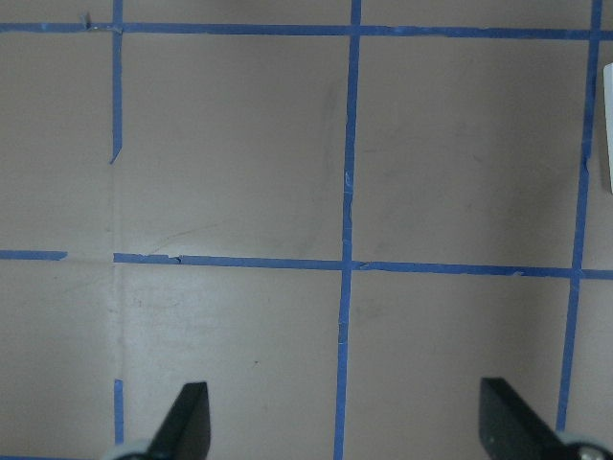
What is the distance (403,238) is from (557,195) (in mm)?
162

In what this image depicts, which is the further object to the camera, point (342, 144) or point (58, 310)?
point (58, 310)

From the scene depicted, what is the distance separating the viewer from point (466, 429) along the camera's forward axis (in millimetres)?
484

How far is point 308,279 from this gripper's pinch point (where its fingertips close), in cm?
31.4

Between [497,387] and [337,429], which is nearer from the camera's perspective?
[497,387]

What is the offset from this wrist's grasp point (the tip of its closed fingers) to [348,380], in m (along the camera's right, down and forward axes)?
(0.031, 0.106, 0.324)

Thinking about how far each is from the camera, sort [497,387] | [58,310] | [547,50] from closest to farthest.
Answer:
[497,387] < [547,50] < [58,310]

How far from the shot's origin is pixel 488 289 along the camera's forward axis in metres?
0.468

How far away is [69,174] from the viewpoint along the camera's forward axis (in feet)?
1.550

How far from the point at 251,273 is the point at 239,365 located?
10.3 cm

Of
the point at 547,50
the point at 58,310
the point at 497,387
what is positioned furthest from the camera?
the point at 58,310

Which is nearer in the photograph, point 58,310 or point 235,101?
point 235,101

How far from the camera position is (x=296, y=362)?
1.588 feet

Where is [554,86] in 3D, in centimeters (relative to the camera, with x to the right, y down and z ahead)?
(24.5, -14.3, 44.4)

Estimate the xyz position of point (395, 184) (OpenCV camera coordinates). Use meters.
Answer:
(0.089, -0.047, 0.460)

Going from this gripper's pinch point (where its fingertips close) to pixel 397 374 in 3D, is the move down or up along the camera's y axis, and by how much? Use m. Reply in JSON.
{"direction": "down", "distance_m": 0.098}

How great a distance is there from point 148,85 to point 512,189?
1.276 feet

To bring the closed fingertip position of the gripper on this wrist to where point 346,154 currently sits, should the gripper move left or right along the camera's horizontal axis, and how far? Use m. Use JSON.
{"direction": "right", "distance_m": 0.027}

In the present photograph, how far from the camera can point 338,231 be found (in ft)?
1.533

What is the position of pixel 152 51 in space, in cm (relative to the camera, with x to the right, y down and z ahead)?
(-16.0, -18.3, 45.6)

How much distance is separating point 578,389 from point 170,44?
560 mm

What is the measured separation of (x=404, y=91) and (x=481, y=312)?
0.244m

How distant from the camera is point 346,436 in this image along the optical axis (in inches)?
19.30

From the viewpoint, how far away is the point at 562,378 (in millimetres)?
474

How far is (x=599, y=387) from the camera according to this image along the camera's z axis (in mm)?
473

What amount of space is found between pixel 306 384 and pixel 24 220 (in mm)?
353

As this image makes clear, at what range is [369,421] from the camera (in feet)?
1.599
